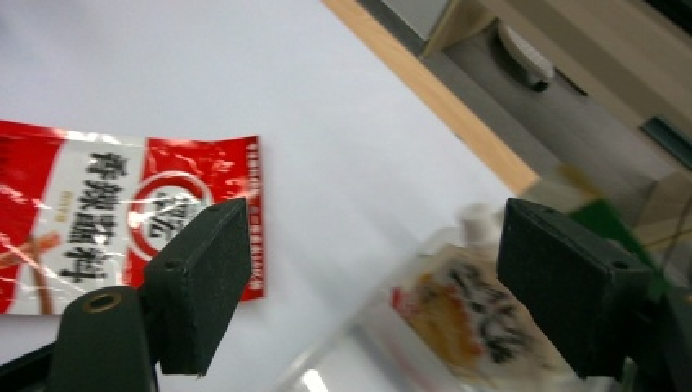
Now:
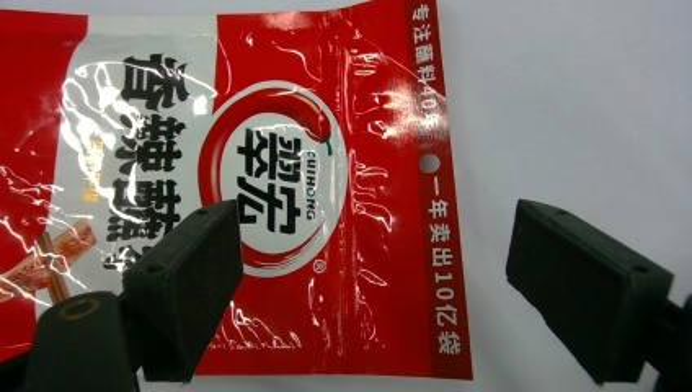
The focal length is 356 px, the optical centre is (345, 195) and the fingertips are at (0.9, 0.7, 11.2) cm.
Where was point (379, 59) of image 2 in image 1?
[231, 165]
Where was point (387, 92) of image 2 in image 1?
[234, 179]
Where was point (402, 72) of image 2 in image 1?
[241, 171]
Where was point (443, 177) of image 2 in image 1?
[258, 216]
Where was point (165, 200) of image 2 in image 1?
[107, 224]
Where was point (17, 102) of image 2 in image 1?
[18, 169]
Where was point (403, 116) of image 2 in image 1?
[242, 190]
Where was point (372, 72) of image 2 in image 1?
[228, 170]
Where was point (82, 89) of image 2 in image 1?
[61, 166]
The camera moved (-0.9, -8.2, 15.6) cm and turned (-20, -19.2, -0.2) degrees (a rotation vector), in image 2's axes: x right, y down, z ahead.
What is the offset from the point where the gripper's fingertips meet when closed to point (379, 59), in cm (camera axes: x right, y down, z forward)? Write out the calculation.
Match in image 1: (231, 165)
Lens distortion: small
With the camera's turn undone = (231, 165) rotated by (20, 19.2, 0.2) degrees = (351, 34)
Disparity in x = 351 - 379 = -28 px
Pixels from centre = 351 - 345 = 6 px
Depth = (focal length * move right - pixels from centre * move ahead) / disparity = (356 * (-0.9) - 6 * 15.6) / (-28) = (-320.4 - 93.6) / (-28) = -414 / (-28) = 14.8 cm
Right of the camera = (x - centre x) * depth / focal length = (379 - 345) * 14.8 / 356 = 1.4 cm
Down from the camera = (y - centre y) * depth / focal length = (59 - 195) * 14.8 / 356 = -5.7 cm
Offset = (right, down, depth) - fingertips = (1.4, -5.7, 14.8) - (0.9, 0.7, 11.2) = (0.5, -6.4, 3.6) cm
Between the fingers? no
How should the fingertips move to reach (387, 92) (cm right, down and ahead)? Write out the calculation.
Match in image 1: (234, 179)
Lens distortion: small
With the camera's turn undone = (234, 179) rotated by (20, 19.2, 0.2) degrees = (354, 50)
Disparity in y = 50 - 92 = -42 px
Pixels from centre = 50 - 195 = -145 px
Depth = (focal length * move down - pixels from centre * move ahead) / disparity = (356 * (-8.2) - (-145) * 15.6) / (-42) = (-2919.2 - (-2262)) / (-42) = -657.2 / (-42) = 15.6 cm
Right of the camera = (x - centre x) * depth / focal length = (387 - 345) * 15.6 / 356 = 1.8 cm
Down from the camera = (y - centre y) * depth / focal length = (92 - 195) * 15.6 / 356 = -4.5 cm
Offset = (right, down, depth) - fingertips = (1.8, -4.5, 15.6) - (0.9, 0.7, 11.2) = (0.9, -5.2, 4.4) cm
Between the fingers? no
